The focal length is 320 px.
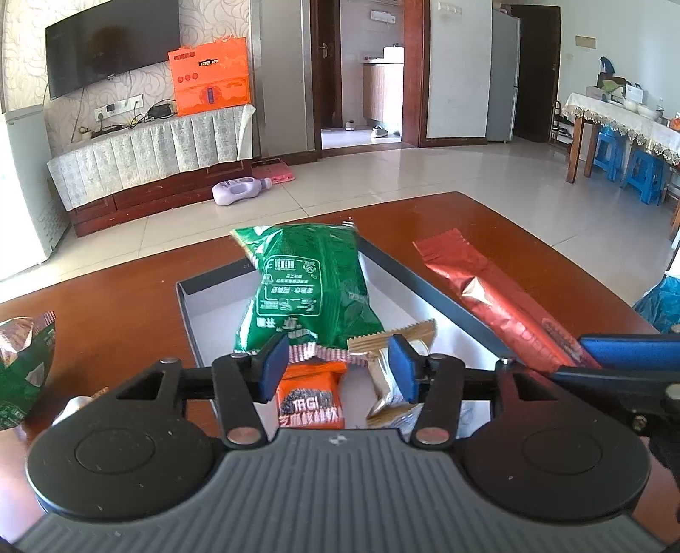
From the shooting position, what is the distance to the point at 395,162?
220.9 centimetres

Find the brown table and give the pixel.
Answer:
(531,238)

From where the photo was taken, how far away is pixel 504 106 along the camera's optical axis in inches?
109.09

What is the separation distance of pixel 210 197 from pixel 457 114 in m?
2.284

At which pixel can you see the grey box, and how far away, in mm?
(429,293), 240 mm

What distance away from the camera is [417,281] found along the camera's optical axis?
24.7 cm

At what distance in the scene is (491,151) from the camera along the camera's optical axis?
2.709 meters

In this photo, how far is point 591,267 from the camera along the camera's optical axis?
3.555 feet

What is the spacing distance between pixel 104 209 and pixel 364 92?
3.007 metres

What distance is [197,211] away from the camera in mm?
1586

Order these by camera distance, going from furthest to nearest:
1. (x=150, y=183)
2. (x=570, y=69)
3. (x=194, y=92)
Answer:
1. (x=570, y=69)
2. (x=150, y=183)
3. (x=194, y=92)

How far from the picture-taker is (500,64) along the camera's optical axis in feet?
8.070

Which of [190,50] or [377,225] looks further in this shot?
[190,50]

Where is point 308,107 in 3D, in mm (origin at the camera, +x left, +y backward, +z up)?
(221, -2004, 1106)

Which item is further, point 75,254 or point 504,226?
point 75,254

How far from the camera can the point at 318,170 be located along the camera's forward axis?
6.805 ft

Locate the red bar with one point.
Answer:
(497, 297)

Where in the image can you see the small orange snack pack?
(310, 402)

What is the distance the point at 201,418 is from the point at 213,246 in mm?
231

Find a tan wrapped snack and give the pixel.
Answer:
(393, 374)

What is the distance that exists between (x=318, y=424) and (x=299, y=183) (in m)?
1.799

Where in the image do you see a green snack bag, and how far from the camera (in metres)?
(308, 283), 0.197 metres

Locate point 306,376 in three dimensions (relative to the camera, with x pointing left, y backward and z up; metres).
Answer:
(0.021, -0.184, -0.065)
